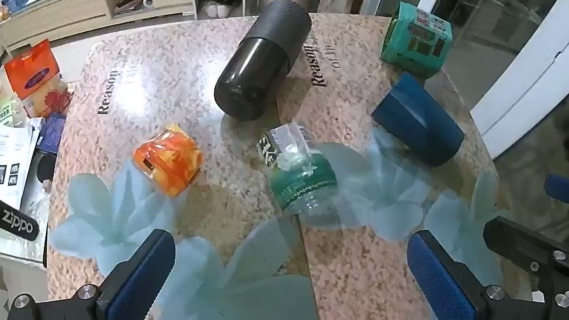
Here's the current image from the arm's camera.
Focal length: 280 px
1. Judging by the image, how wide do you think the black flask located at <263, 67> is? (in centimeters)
7.2 centimeters.
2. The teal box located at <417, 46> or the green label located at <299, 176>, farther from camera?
The teal box.
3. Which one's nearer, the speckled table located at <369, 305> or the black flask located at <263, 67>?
The speckled table.
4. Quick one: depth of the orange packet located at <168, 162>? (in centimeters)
24.4 centimeters.
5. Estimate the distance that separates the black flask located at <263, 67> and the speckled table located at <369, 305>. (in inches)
11.5 inches.
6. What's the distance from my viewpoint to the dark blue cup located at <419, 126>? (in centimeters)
31.2 centimeters.
